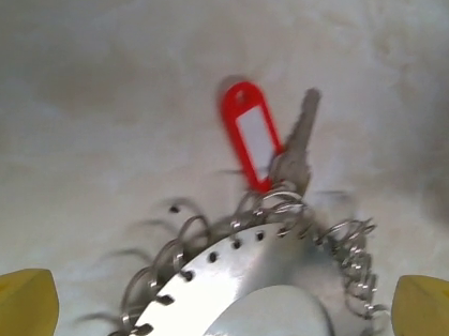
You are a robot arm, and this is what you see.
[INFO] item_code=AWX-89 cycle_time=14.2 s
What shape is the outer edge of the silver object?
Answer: Its outer edge is curved, like part of a circle.
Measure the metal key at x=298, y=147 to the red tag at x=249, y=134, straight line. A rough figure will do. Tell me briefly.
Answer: Just about 3 centimeters.
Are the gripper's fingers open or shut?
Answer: Open, set wide apart
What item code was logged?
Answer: The logged item code was AWX-89.
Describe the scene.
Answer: A shiny silver object with a curved edge and many metal rings lies on a pale, mottled surface. A red tag with a white insert and a grey metal piece that looks like a key lie next to the rings. Yellow gripper fingers show at the lower left and right edges.
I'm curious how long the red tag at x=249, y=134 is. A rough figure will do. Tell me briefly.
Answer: close to 4 centimeters
